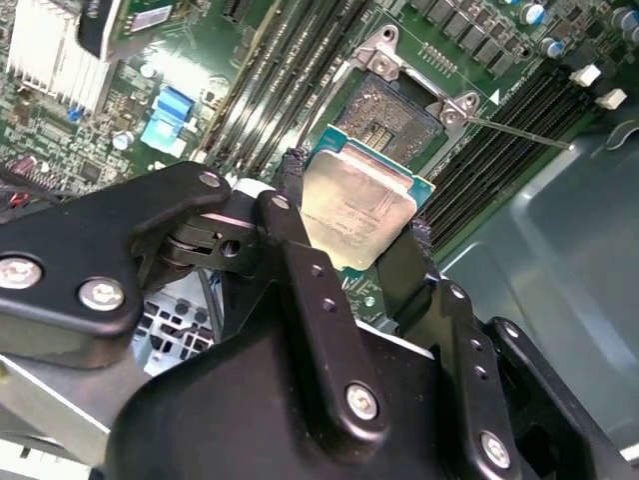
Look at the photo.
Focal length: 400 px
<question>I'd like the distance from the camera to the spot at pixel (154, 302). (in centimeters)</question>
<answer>31.4</answer>
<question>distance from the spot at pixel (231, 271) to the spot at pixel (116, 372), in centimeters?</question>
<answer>4.8</answer>
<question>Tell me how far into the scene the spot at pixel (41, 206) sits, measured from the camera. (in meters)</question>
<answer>0.257</answer>
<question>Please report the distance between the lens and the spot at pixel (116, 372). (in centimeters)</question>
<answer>6.2</answer>
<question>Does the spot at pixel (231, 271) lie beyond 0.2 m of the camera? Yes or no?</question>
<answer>no</answer>
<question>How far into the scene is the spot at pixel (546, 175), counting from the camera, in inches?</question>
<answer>9.0</answer>
